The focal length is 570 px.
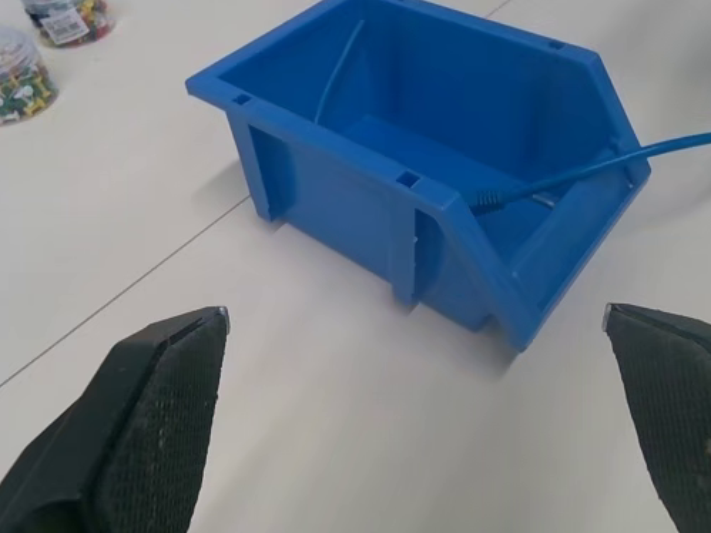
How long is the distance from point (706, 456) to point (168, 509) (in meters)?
0.071

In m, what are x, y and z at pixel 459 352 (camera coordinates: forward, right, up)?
(0.232, 0.043, -0.036)

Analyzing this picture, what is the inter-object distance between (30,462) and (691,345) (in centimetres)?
8.4

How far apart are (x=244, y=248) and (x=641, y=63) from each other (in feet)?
0.924

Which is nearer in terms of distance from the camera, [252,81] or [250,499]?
[250,499]

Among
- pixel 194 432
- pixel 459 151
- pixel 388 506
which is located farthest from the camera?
pixel 459 151

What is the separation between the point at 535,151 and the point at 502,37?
5.8 centimetres

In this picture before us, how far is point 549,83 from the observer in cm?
25.4

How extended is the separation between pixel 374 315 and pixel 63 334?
14.2 centimetres

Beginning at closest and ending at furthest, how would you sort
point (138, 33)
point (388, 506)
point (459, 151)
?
point (388, 506) < point (459, 151) < point (138, 33)

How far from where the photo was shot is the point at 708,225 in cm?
26.3

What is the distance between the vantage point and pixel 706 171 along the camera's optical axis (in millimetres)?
287

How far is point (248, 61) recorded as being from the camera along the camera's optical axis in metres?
0.258

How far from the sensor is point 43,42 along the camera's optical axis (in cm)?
44.6

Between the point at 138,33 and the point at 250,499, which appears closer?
the point at 250,499

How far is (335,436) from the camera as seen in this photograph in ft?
0.699

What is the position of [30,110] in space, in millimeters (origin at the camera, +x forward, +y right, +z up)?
(378, -216, 104)

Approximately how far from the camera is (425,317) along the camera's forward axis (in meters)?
0.245

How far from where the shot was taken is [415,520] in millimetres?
192

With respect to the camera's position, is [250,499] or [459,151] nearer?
[250,499]

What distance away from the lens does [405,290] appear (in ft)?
0.788

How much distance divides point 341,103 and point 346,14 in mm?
46

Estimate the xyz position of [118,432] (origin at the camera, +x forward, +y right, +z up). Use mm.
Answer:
(64, -27, -19)
